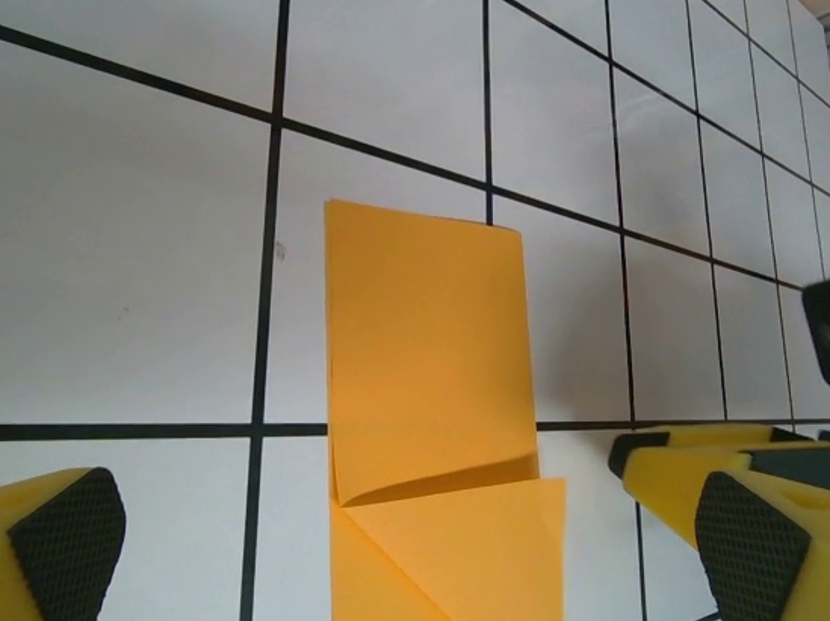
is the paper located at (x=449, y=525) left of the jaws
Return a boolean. false
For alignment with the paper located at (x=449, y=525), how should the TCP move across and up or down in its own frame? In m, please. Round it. right: 0.02 m, down: 0.10 m
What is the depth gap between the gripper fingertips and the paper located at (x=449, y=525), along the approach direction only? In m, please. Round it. about 0.09 m
